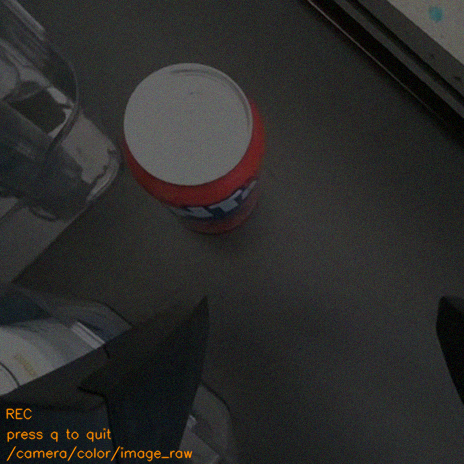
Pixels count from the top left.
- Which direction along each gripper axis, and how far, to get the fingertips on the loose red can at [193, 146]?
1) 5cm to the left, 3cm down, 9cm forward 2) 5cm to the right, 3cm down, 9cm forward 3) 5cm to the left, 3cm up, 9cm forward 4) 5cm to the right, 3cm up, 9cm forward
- 3) 5cm to the left, 3cm up, 9cm forward
